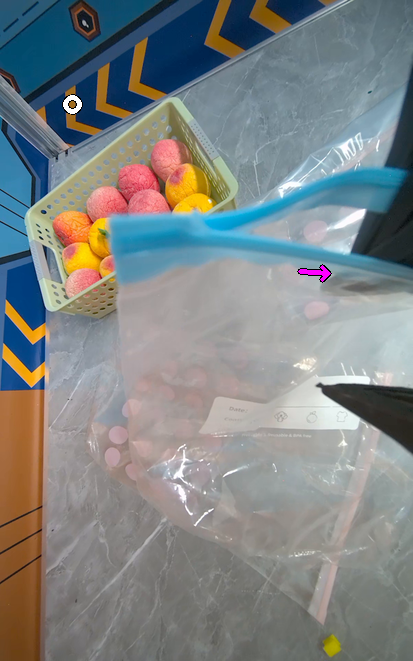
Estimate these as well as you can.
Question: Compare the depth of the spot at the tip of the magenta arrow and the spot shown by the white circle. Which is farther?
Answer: spot shown by the white circle

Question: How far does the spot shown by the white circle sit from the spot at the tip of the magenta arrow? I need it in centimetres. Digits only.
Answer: 65

